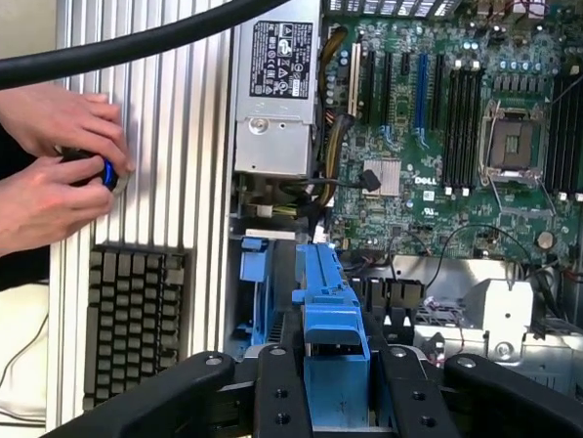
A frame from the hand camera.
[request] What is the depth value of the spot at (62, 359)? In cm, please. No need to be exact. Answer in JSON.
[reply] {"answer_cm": 55}
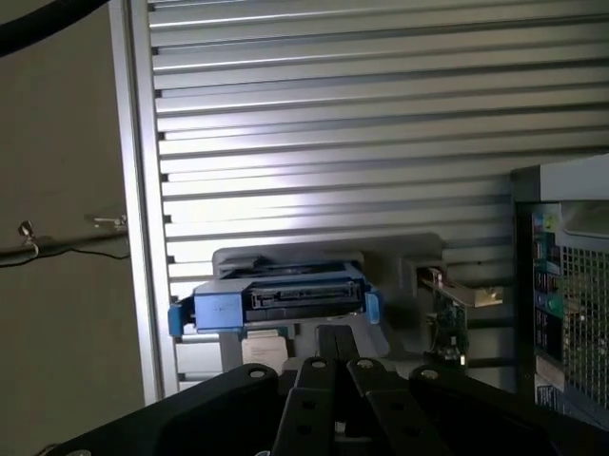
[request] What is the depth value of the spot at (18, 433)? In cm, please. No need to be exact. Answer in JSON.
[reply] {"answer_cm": 132}
